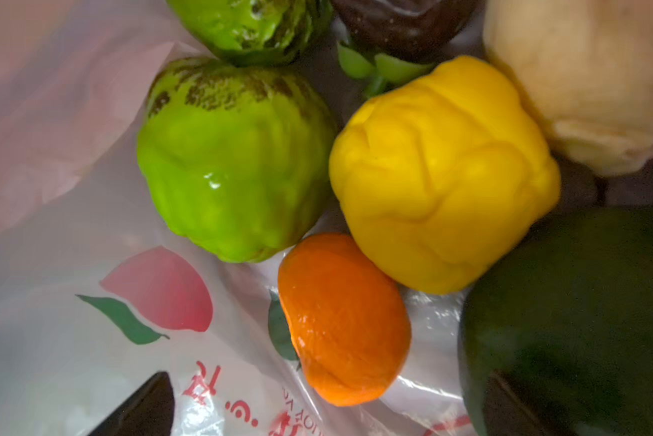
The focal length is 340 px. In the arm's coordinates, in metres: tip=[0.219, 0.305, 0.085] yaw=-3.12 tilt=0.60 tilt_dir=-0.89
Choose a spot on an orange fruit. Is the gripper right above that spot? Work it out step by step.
Orange fruit: pixel (341, 301)
Spot straight below the gripper: (346, 357)
Gap right in the picture ≈ -0.002 m
Gap up in the picture ≈ 0.017 m
Picture right, in the arm's axes = (cos(yaw), sin(yaw)) = (cos(-3.12), sin(-3.12)) = (-1.000, -0.022)
Picture up, in the arm's axes = (-sin(yaw), cos(yaw)) = (0.022, -1.000)
Move = gap right × picture right + gap up × picture up = -0.002 × (-1.000, -0.022) + 0.017 × (0.022, -1.000) = (0.002, -0.017) m
Goal = tip + move = (0.219, 0.305) + (0.002, -0.017) = (0.221, 0.288) m
Distance to move = √(0.002² + (-0.017)²) = 0.017 m
Lined up (within 0.02 m)? 0.017 < 0.02, so yes
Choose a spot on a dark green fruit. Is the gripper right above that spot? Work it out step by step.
Dark green fruit: pixel (625, 317)
Spot straight below the gripper: (346, 357)
Gap right in the picture ≈ 0.073 m
Gap up in the picture ≈ 0.023 m
Picture right, in the arm's axes = (cos(yaw), sin(yaw)) = (cos(-3.12), sin(-3.12)) = (-1.000, -0.022)
Picture up, in the arm's axes = (-sin(yaw), cos(yaw)) = (0.022, -1.000)
Move = gap right × picture right + gap up × picture up = 0.073 × (-1.000, -0.022) + 0.023 × (0.022, -1.000) = (-0.072, -0.025) m
Goal = tip + move = (0.219, 0.305) + (-0.072, -0.025) = (0.147, 0.280) m
Distance to move = √((-0.072)² + (-0.025)²) = 0.076 m
Lined up (within 0.02 m)? 0.076 ≥ 0.02, so no
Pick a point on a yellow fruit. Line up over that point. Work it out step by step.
Yellow fruit: pixel (445, 175)
Spot straight below the gripper: (346, 357)
Gap right in the picture ≈ 0.032 m
Gap up in the picture ≈ 0.055 m
Picture right, in the arm's axes = (cos(yaw), sin(yaw)) = (cos(-3.12), sin(-3.12)) = (-1.000, -0.022)
Picture up, in the arm's axes = (-sin(yaw), cos(yaw)) = (0.022, -1.000)
Move = gap right × picture right + gap up × picture up = 0.032 × (-1.000, -0.022) + 0.055 × (0.022, -1.000) = (-0.031, -0.056) m
Goal = tip + move = (0.219, 0.305) + (-0.031, -0.056) = (0.188, 0.249) m
Distance to move = √((-0.031)² + (-0.056)²) = 0.064 m
Lined up already (within 0.02 m)? 0.064 ≥ 0.02, so no
